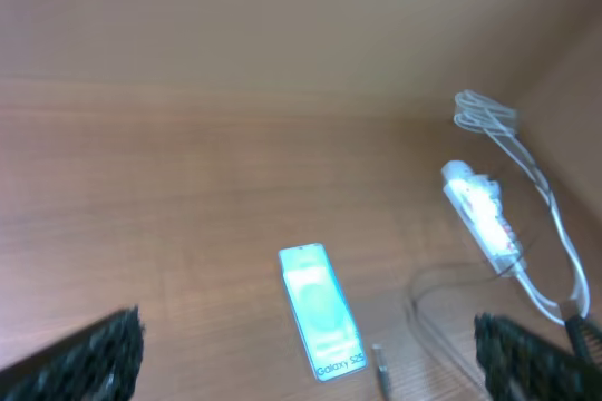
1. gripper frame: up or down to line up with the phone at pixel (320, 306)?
down
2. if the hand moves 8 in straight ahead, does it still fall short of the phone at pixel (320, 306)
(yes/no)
yes
